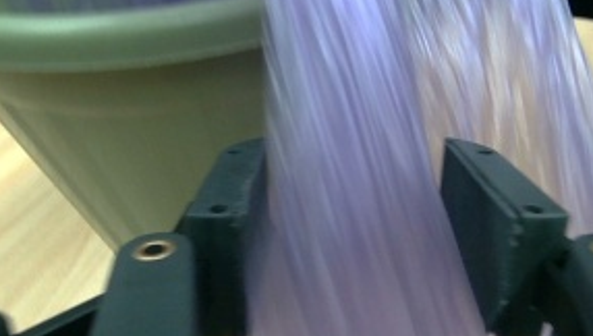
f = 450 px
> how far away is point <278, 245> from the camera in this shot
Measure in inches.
The depth is 3.8 inches.
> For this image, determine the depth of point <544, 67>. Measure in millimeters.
It's 142 millimeters away.
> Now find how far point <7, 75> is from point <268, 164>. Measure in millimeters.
Roughly 77 millimeters.
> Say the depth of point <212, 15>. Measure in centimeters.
I'd say 9.6 centimeters.
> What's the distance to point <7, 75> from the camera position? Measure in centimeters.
It's 12.3 centimeters away.
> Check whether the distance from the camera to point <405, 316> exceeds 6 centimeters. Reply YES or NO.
YES
